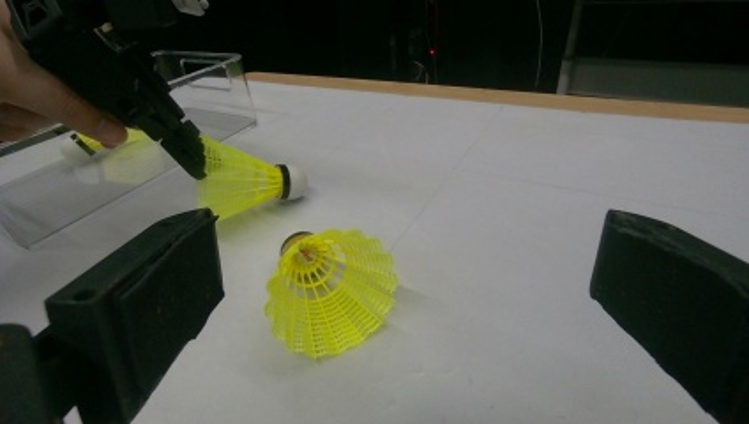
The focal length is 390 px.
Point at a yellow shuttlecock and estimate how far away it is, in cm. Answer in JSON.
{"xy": [334, 281], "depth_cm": 21.4}
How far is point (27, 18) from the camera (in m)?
0.19
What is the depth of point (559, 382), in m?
0.16
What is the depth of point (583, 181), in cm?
28.6
